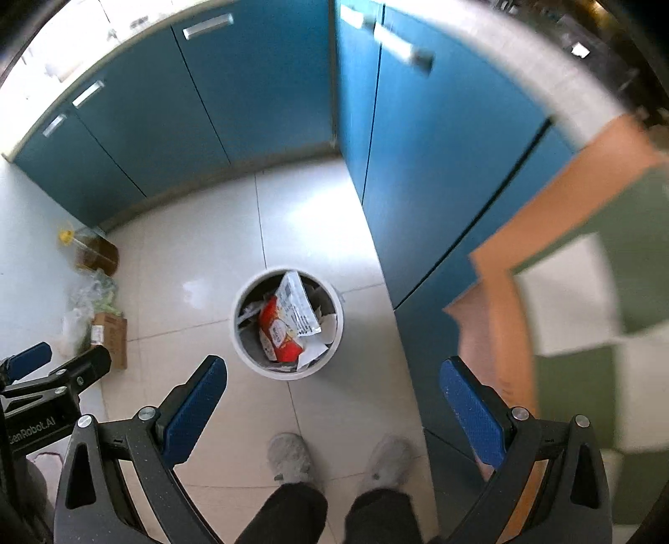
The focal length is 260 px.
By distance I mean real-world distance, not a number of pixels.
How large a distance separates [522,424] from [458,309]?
224 millimetres

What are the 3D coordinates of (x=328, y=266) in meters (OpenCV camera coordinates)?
(-0.012, -0.054, 0.810)

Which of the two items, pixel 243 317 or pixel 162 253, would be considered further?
pixel 162 253

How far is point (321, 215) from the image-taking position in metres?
0.863

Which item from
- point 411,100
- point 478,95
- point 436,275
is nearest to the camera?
point 478,95

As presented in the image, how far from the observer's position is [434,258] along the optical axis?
0.363 m

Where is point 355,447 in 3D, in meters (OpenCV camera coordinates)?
(0.067, 0.481, 0.652)

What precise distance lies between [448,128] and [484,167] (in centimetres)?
7.0

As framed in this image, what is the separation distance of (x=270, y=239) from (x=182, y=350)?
1.583 feet

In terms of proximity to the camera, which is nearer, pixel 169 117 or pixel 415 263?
pixel 415 263

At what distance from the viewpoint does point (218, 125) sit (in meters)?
0.655

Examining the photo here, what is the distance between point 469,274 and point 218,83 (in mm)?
767

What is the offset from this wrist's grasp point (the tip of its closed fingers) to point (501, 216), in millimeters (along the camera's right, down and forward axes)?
(147, -95, 57)

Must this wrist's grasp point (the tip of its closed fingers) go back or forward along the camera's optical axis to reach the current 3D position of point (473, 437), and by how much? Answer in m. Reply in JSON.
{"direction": "back", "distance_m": 0.054}

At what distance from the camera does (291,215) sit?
86.6 cm

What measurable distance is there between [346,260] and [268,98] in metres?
0.573

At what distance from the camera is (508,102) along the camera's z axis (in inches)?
4.98

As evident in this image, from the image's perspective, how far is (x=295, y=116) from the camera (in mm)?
712

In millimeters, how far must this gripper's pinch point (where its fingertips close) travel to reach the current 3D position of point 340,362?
630

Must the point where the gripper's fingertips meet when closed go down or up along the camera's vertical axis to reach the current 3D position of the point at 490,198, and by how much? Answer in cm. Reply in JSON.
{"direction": "up", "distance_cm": 11.5}

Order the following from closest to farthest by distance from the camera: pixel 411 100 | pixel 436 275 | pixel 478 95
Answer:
pixel 478 95
pixel 411 100
pixel 436 275

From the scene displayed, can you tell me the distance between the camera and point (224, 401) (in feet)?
2.272

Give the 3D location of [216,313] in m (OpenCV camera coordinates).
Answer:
(-0.375, 0.096, 0.772)

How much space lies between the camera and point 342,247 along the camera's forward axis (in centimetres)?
82.8

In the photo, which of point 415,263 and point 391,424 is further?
point 391,424

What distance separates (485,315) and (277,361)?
478 millimetres

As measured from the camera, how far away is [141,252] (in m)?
0.845
